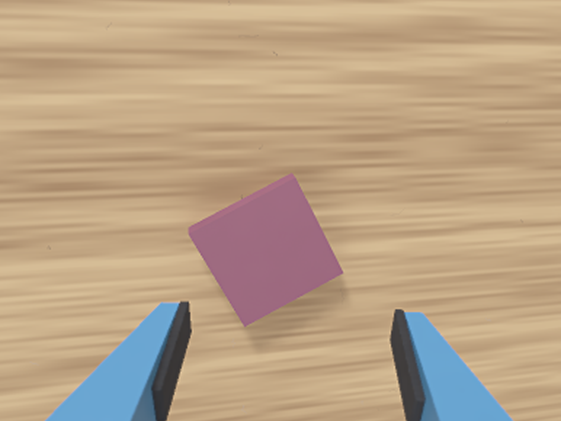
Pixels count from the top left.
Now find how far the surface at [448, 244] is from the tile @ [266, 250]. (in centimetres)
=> 8.5 centimetres
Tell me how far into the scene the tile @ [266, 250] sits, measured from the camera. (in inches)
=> 8.0 inches
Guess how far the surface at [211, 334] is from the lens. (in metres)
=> 0.221 metres
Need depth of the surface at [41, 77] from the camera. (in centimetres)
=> 18.0 centimetres
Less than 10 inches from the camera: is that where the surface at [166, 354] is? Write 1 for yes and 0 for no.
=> 1
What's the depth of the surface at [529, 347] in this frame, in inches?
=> 9.9 inches
